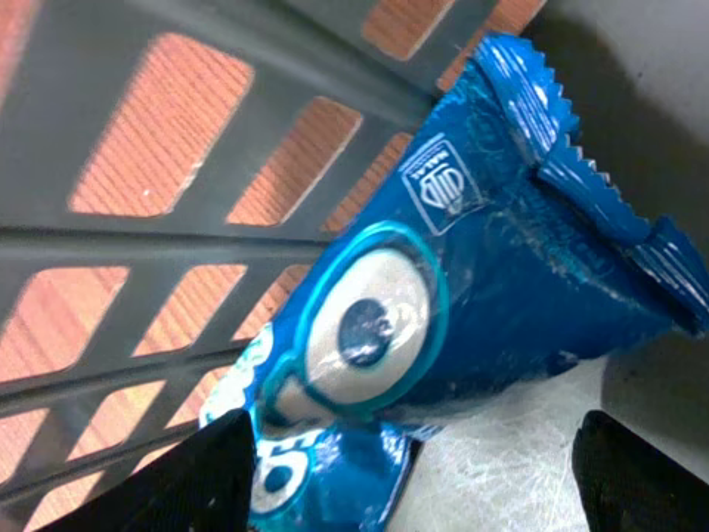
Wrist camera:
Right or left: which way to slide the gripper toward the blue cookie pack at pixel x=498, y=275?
right
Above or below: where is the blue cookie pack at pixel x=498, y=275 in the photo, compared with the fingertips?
above
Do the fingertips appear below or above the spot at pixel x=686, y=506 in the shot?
above
